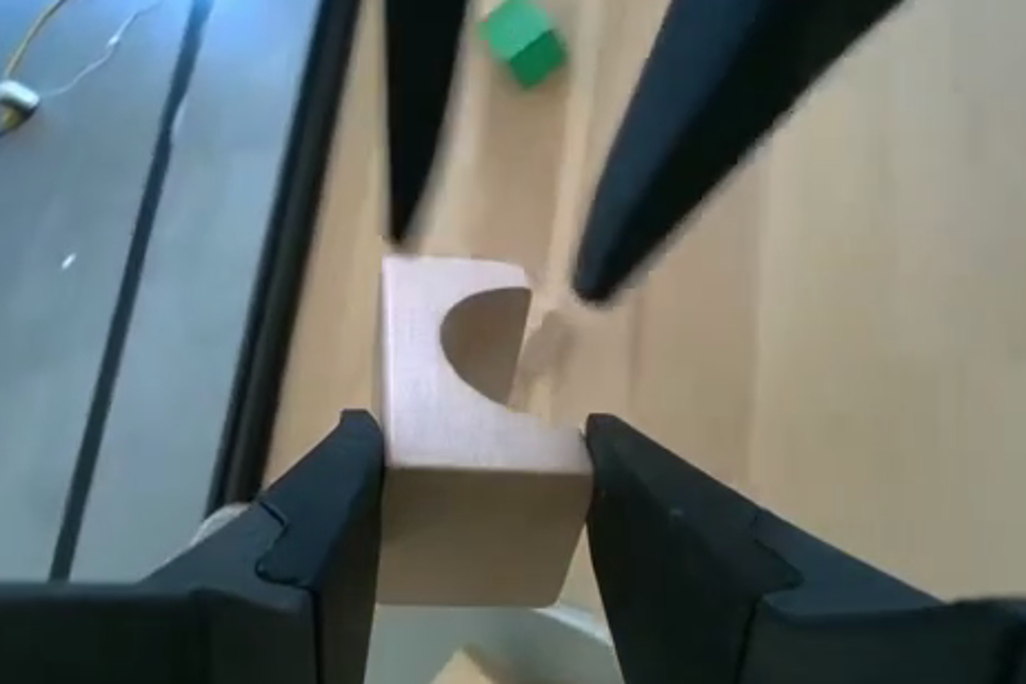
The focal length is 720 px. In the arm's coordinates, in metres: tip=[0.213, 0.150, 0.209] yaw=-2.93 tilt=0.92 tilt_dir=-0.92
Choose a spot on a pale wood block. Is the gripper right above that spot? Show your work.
Pale wood block: at (463, 436)
Spot straight below the gripper: (490, 448)
Error right in the picture ~ -0.001 m
Error up in the picture ~ 0.000 m
Picture right, in the arm's axes = (cos(yaw), sin(yaw)) = (cos(-2.93), sin(-2.93)) = (-0.978, -0.210)
Picture up, in the arm's axes = (-sin(yaw), cos(yaw)) = (0.210, -0.978)
Move = error right * picture right + error up * picture up = -0.001 * (-0.978, -0.210) + 0.000 * (0.210, -0.978) = (0.001, 0.000) m
New position = tip + move = (0.213, 0.150) + (0.001, 0.000) = (0.214, 0.150) m
Length of the move = sqrt(0.001**2 + 0.000**2) = 0.001 m
Lined up (within 0.02 m)? 0.001 < 0.02, so yes
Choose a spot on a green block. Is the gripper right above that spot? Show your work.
Green block: at (518, 41)
Spot straight below the gripper: (490, 448)
Error right in the picture ~ -0.047 m (measured parallel to the ground, though from here the point appears right of the landing spot)
Error up in the picture ~ 0.266 m
Picture right, in the arm's axes = (cos(yaw), sin(yaw)) = (cos(-2.93), sin(-2.93)) = (-0.978, -0.210)
Picture up, in the arm's axes = (-sin(yaw), cos(yaw)) = (0.210, -0.978)
Move = error right * picture right + error up * picture up = -0.047 * (-0.978, -0.210) + 0.266 * (0.210, -0.978) = (0.102, -0.250) m
New position = tip + move = (0.213, 0.150) + (0.102, -0.250) = (0.315, -0.100) m
Length of the move = sqrt(0.102**2 + (-0.250)**2) = 0.270 m
Lined up (within 0.02 m)? 0.270 >= 0.02, so no
